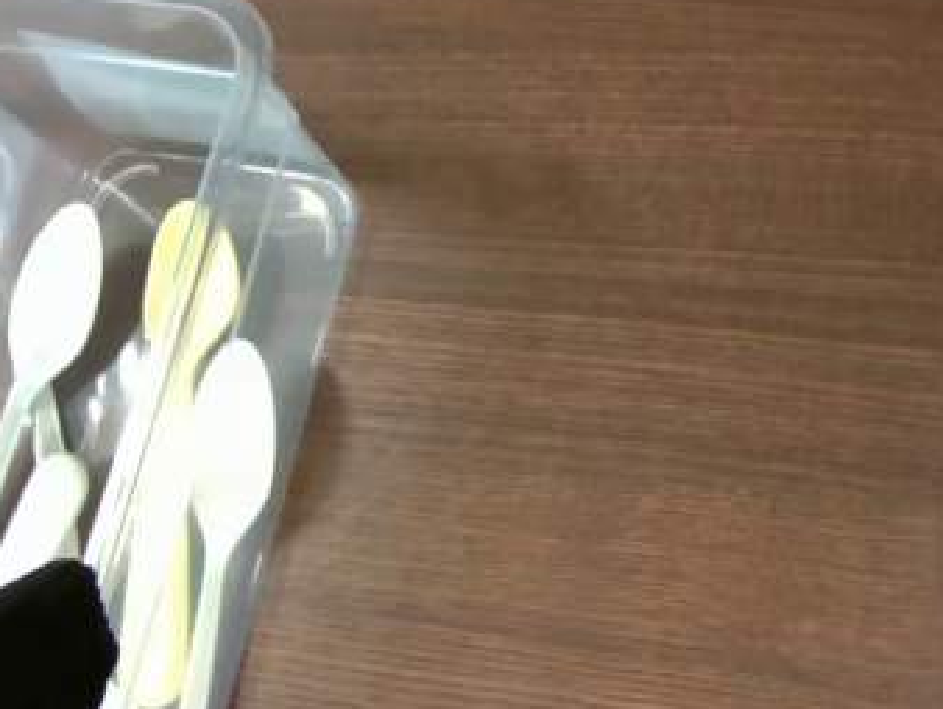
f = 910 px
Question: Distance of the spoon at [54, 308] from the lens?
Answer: 30.3 cm

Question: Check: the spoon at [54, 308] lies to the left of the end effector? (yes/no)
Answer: Yes

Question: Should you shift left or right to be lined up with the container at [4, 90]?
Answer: Left

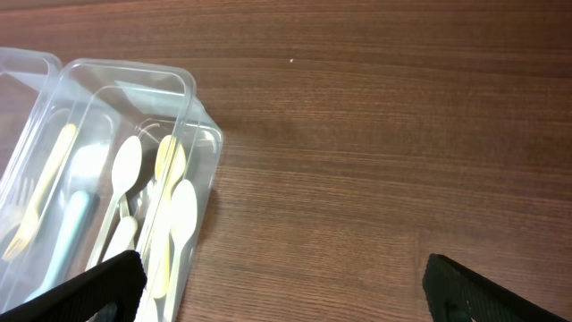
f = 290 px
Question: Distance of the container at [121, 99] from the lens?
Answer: 29.7 cm

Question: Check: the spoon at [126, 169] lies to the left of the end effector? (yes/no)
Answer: Yes

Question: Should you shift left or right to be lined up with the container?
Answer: Left

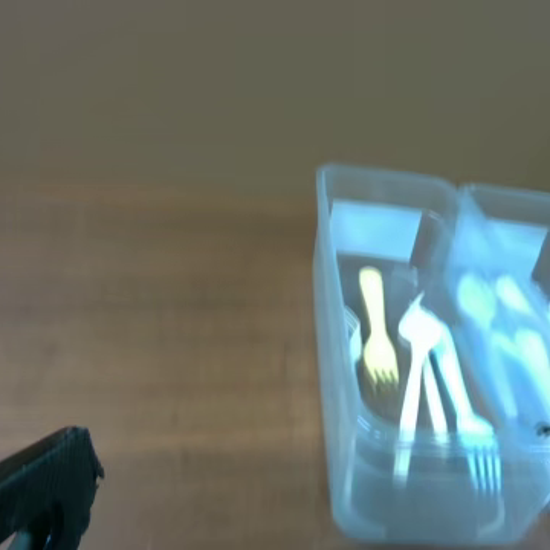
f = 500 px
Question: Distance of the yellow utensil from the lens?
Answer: 39.5 cm

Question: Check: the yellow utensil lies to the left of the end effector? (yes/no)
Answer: No

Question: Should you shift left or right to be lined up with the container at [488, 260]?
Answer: Right

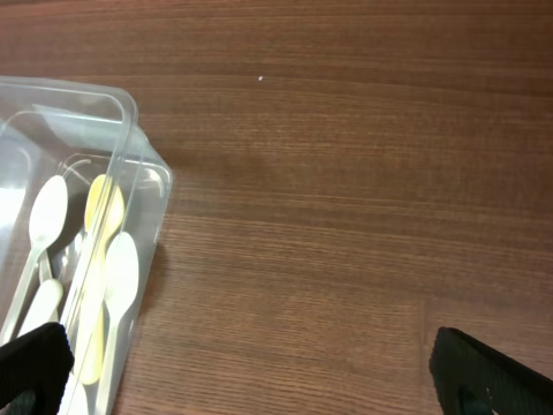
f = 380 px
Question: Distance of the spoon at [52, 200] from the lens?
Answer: 30.5 cm

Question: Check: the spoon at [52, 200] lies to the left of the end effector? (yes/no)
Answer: Yes

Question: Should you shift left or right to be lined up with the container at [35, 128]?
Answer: Left

